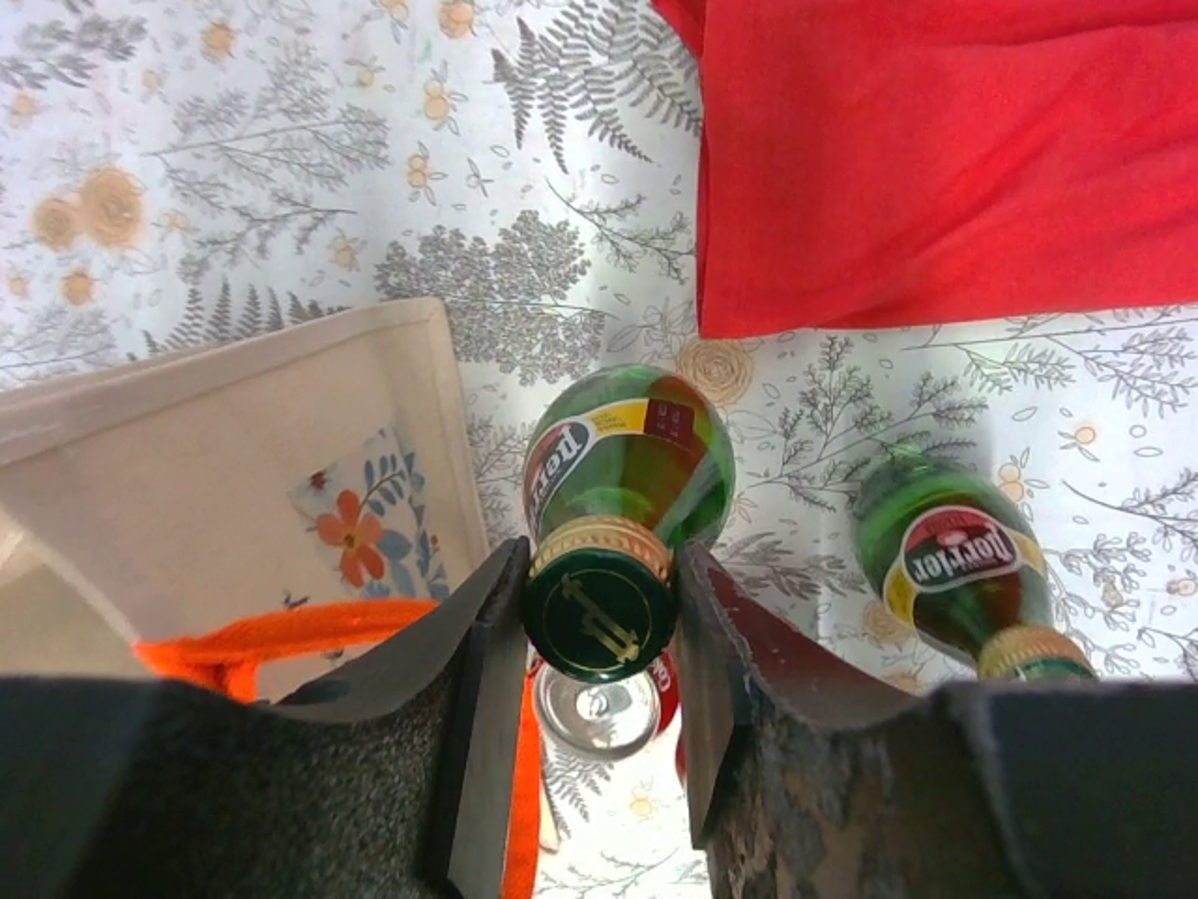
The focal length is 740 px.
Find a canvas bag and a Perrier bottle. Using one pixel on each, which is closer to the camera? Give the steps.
Canvas bag: pixel (160, 478), depth ≈ 21.2 cm
Perrier bottle: pixel (629, 454), depth ≈ 17.8 cm
Compare the depths: 17.8 < 21.2
Answer: Perrier bottle
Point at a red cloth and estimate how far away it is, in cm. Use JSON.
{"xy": [918, 160], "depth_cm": 32.4}
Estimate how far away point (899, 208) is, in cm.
33.1
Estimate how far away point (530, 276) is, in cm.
38.8
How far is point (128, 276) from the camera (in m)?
0.438
